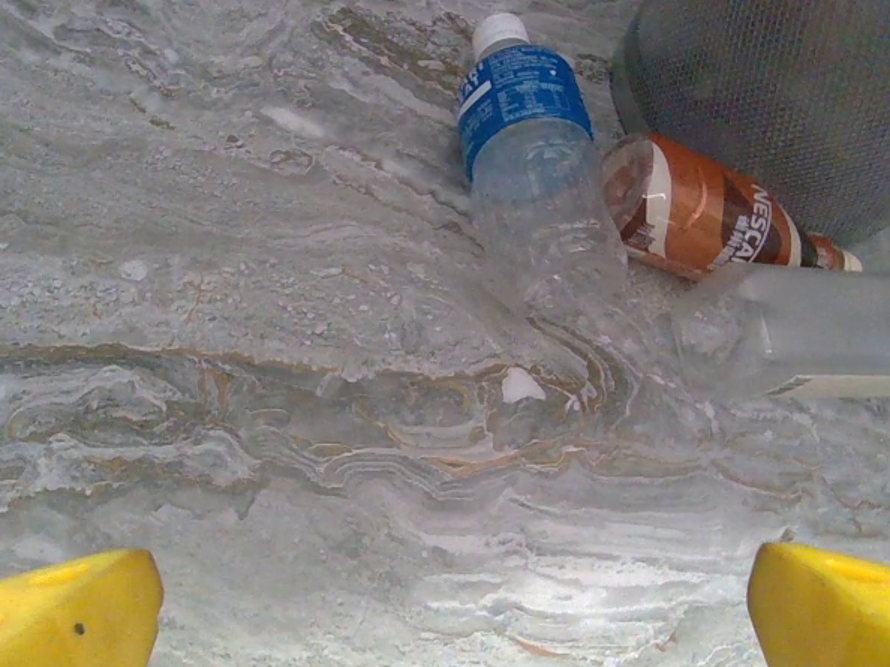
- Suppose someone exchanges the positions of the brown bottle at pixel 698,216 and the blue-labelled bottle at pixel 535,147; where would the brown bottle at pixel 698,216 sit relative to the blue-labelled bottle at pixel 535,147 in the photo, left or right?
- Left.
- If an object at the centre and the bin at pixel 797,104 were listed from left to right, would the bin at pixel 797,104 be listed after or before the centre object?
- After.
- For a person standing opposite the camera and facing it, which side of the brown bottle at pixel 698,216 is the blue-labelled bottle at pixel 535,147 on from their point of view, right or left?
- Right.
